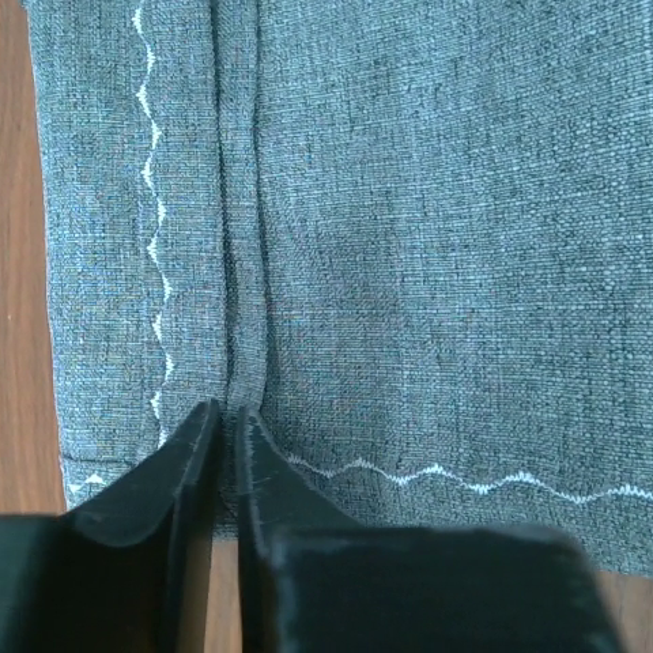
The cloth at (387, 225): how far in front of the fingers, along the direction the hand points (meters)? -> 0.037
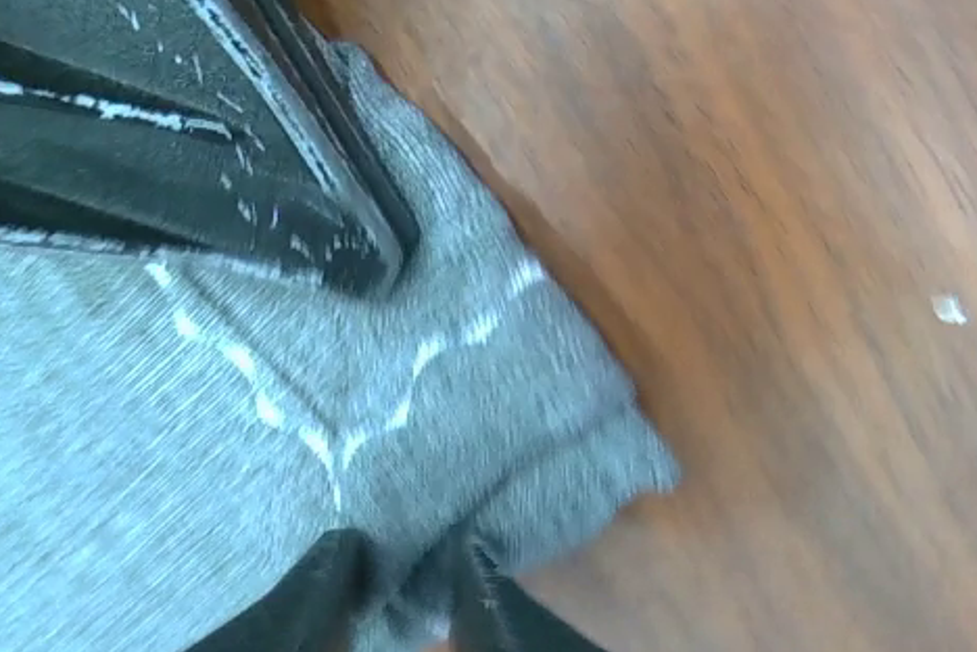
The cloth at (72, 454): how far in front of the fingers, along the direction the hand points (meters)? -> 0.041
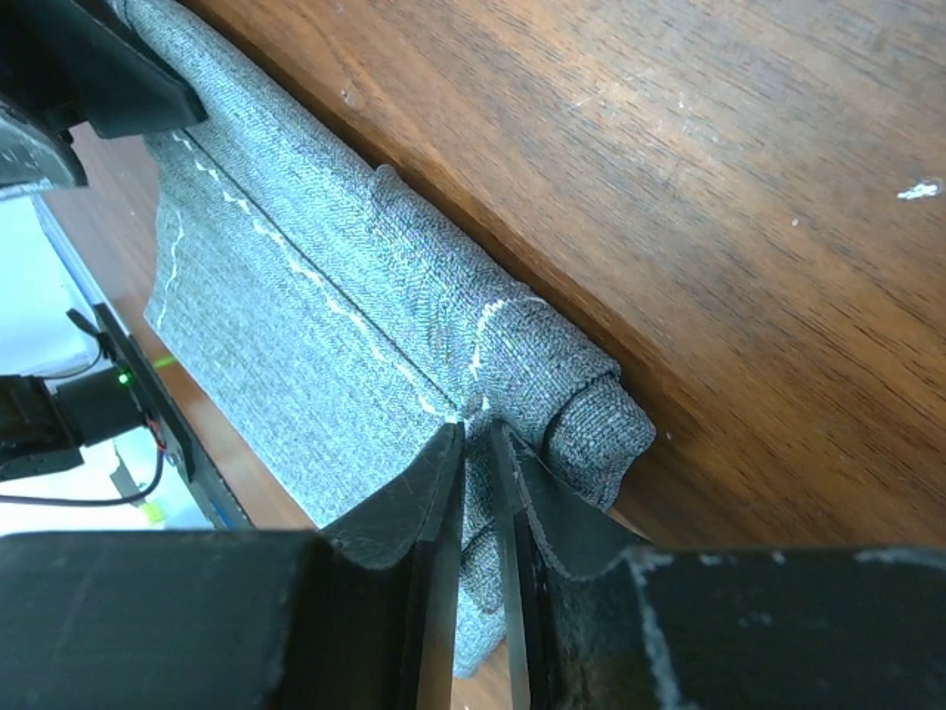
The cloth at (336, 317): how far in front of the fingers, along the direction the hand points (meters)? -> 0.054
